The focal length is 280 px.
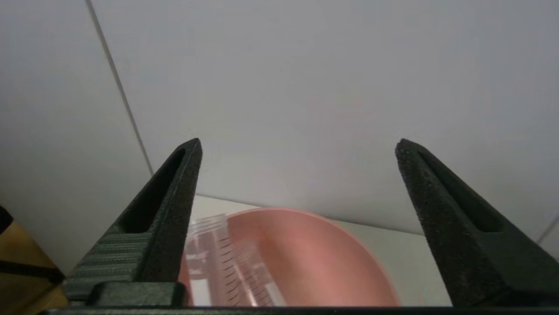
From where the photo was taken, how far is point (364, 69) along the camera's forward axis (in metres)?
0.20

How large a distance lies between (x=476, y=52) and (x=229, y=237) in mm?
211

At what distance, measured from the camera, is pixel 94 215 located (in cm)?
44.7

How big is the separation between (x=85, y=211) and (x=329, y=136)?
1.382ft

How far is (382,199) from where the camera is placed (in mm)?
277

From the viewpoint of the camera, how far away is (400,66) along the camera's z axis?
0.20 metres

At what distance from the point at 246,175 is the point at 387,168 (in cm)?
14.1

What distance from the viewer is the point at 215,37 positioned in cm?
21.7

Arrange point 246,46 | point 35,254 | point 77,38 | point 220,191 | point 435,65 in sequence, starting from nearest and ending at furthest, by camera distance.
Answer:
point 435,65 → point 246,46 → point 77,38 → point 220,191 → point 35,254

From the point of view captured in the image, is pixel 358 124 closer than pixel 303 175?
Yes

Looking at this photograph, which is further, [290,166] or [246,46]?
[290,166]

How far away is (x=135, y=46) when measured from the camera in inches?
9.38

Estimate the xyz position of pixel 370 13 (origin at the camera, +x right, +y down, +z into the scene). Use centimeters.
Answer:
(6.1, -9.2, 18.1)

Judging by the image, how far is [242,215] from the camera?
21.7 centimetres

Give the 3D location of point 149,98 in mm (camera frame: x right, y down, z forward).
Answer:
(-122, -54, 269)

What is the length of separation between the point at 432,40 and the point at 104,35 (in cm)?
25.7

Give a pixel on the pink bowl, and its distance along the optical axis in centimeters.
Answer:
(314,262), 22.9 centimeters

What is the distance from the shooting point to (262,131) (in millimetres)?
262
